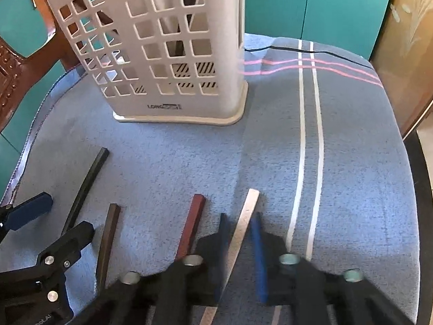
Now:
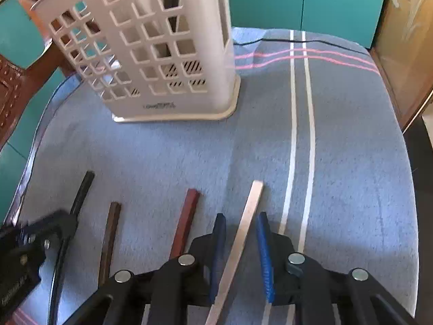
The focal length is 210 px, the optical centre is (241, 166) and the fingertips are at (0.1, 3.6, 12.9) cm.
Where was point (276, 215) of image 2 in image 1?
[284, 223]
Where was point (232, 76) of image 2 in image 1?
[241, 81]
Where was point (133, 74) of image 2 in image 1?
[142, 71]
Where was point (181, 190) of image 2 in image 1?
[187, 195]
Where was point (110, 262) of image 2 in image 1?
[107, 264]
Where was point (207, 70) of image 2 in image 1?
[220, 72]
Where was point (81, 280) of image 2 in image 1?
[75, 279]
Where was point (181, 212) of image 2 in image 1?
[186, 218]
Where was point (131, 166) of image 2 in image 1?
[132, 167]
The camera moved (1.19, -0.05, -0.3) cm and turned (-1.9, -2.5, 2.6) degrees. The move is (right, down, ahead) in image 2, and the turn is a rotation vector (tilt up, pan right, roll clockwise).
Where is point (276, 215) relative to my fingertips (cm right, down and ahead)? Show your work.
In image 1: (284, 223)
Lens distortion: small
With the camera's turn undone = (284, 223) rotated by (1.9, 2.5, -2.6) degrees = (296, 214)
Disparity in x = 296 − 276 = 20 px
Pixels from centre = 296 − 241 = 55 px
Depth = (focal length × move right − pixels from centre × move ahead) ÷ disparity = (210 × 1.19 − 55 × (-0.3)) ÷ 20 = (249.9 − (-16.5)) ÷ 20 = 266.4 ÷ 20 = 13.3 cm
Right of the camera = (x − centre x) × depth ÷ focal length = (276 − 241) × 13.3 ÷ 210 = 2.2 cm
Down from the camera = (y − centre y) × depth ÷ focal length = (215 − 166) × 13.3 ÷ 210 = 3.1 cm
Offset = (right, down, depth) − fingertips = (2.2, 3.1, 13.3) − (0.1, 3.6, 12.9) = (2.1, -0.5, 0.4) cm
Is that point where the fingertips would close? maybe
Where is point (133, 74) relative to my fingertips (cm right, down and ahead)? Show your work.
In image 1: (142, 71)
Lens distortion: too large to triangulate
Depth ≈ 13.5 cm
Right of the camera ≈ -8.3 cm
Down from the camera ≈ -7.1 cm
Offset = (right, down, depth) − fingertips = (-8.3, -7.1, 13.5) − (0.1, 3.6, 12.9) = (-8.4, -10.7, 0.6) cm
Is that point where the fingertips would close? no
